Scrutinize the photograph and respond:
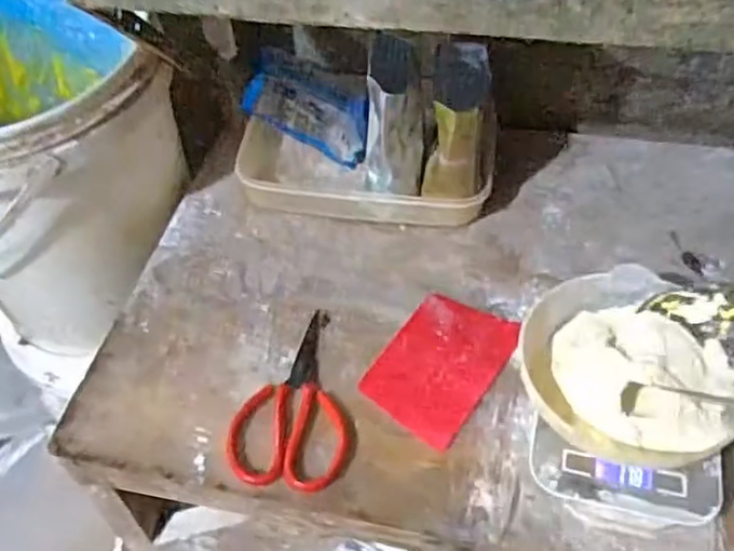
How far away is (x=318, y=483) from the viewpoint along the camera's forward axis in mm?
600

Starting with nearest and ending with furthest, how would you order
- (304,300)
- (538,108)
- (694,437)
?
1. (694,437)
2. (304,300)
3. (538,108)

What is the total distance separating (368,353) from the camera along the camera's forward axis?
682mm

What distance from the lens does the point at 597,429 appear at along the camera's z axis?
1.850 ft

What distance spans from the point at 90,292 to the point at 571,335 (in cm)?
52.6

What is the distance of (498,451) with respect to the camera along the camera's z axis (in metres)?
0.613

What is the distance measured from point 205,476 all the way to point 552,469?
28.0 centimetres

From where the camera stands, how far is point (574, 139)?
0.850 m

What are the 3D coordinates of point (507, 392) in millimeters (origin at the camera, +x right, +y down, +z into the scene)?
(123, 102, 648)

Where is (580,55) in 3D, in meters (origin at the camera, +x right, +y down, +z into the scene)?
(0.229, -0.236, 0.798)

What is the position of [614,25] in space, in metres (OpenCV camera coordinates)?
(0.163, -0.164, 0.489)

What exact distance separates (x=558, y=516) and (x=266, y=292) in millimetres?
342

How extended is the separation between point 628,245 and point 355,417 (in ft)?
1.104

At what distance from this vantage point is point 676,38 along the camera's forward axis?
48.5cm

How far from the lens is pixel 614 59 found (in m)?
0.800

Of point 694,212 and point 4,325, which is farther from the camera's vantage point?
point 4,325

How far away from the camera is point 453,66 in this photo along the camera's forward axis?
741 mm

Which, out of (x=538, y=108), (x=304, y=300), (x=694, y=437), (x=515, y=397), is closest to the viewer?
(x=694, y=437)

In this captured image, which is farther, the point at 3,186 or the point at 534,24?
the point at 3,186

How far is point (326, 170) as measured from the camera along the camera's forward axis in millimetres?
850

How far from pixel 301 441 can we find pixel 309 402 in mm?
38

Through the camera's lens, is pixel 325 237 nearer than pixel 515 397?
No

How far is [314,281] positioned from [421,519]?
265 millimetres
